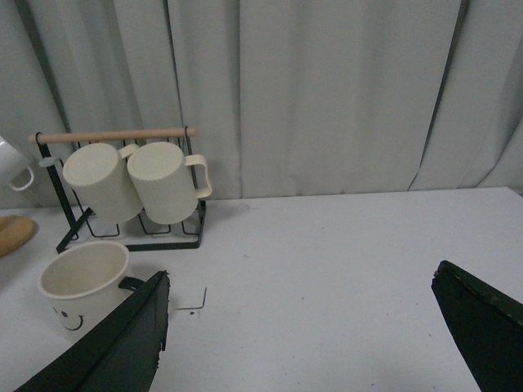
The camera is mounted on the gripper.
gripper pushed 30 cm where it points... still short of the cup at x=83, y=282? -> no
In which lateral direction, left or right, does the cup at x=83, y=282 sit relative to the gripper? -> left
